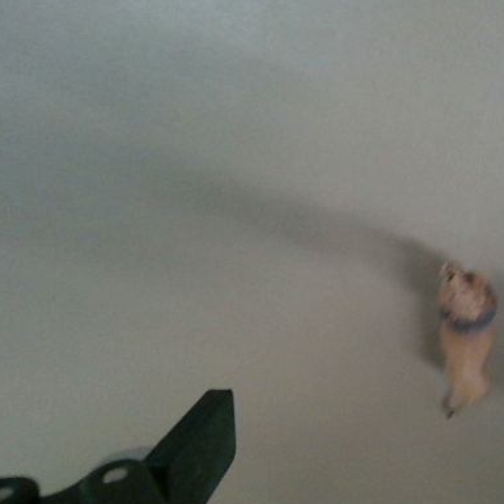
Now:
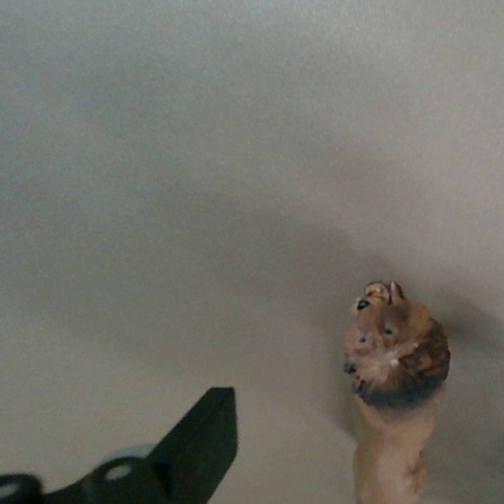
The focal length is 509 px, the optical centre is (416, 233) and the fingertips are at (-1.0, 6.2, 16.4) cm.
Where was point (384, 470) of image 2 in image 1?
[467, 371]
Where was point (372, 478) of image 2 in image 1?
[461, 377]
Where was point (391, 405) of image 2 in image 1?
[468, 331]
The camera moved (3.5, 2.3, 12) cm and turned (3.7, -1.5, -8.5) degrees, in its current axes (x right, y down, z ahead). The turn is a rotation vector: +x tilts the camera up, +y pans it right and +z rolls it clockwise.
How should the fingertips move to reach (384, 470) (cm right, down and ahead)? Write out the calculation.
Same point in image 1: (467, 371)
Lens distortion: small
Without the rotation = (467, 371) rotated by (-3.7, 1.5, 8.5) degrees = (458, 414)
Shift in x = 458 - 384 = 74 px
Pixels from centre = 458 - 416 = 42 px
Depth = (focal length · move right - pixels from centre · move ahead) / shift = (509 · 3.5 - 42 · 12) / 74 = (1781.5 - 504) / 74 = 1277.5 / 74 = 17.3 cm
Right of the camera = (x - centre x) · depth / focal length = (384 - 416) · 17.3 / 509 = -1.1 cm
Down from the camera = (y - centre y) · depth / focal length = (470 - 233) · 17.3 / 509 = 8.1 cm
From the fingertips = (right, down, depth) - fingertips = (-1.1, 8.1, 17.3) - (-1.0, 6.2, 16.4) = (-0.1, 1.9, 0.9) cm
If I closed now, would that point be between the fingertips? no
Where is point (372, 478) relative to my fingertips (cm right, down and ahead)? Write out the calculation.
Same point in image 1: (461, 377)
Lens distortion: small
Without the rotation = (461, 377) rotated by (-3.7, 1.5, 8.5) degrees = (451, 420)
Shift in x = 451 - 372 = 79 px
Pixels from centre = 451 - 416 = 35 px
Depth = (focal length · move right - pixels from centre · move ahead) / shift = (509 · 3.5 - 35 · 12) / 79 = (1781.5 - 420) / 79 = 1361.5 / 79 = 17.2 cm
Right of the camera = (x - centre x) · depth / focal length = (372 - 416) · 17.2 / 509 = -1.5 cm
Down from the camera = (y - centre y) · depth / focal length = (478 - 233) · 17.2 / 509 = 8.3 cm
From the fingertips = (right, down, depth) - fingertips = (-1.5, 8.3, 17.2) - (-1.0, 6.2, 16.4) = (-0.5, 2.1, 0.8) cm
If I closed now, would that point be between the fingertips? no
